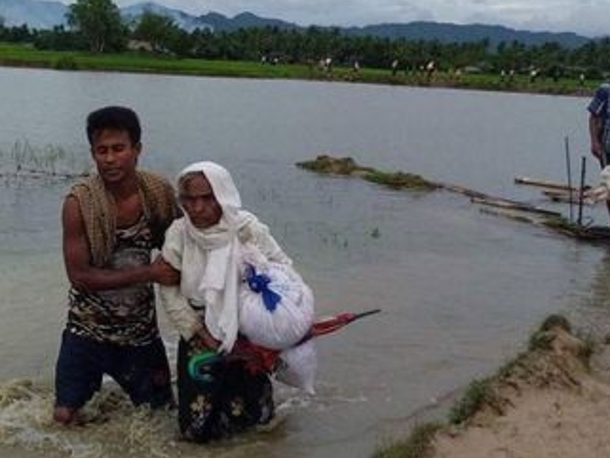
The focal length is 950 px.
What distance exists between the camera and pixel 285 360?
4880 mm

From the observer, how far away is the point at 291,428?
210 inches

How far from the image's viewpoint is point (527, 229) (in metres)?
13.7

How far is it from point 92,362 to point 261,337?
3.10 ft

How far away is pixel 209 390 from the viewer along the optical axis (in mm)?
4812

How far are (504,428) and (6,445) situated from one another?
2547 mm

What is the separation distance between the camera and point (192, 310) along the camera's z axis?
4.74 metres

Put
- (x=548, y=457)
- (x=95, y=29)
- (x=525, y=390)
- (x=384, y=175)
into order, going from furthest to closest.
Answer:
1. (x=95, y=29)
2. (x=384, y=175)
3. (x=525, y=390)
4. (x=548, y=457)

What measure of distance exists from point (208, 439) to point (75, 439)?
27.3 inches

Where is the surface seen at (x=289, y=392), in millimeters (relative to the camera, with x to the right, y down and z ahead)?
(-95, 1016, 5887)

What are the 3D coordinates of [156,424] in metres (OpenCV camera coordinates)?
(-0.80, 1.05, 5.09)

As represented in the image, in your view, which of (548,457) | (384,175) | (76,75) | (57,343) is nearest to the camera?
(548,457)

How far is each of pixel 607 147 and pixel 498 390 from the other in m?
5.27

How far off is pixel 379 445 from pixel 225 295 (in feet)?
4.10

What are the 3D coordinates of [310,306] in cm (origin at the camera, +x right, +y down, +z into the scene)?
(3, 40, 483)

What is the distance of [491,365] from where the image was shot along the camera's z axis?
6824 millimetres

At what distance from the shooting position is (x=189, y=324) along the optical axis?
469 cm

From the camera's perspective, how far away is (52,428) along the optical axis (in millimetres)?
5049

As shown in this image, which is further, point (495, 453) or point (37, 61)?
point (37, 61)

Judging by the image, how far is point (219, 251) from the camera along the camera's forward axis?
4.54 metres

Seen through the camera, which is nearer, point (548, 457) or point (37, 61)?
point (548, 457)

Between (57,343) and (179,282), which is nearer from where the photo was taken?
(179,282)

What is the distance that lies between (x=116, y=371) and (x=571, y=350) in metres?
2.91
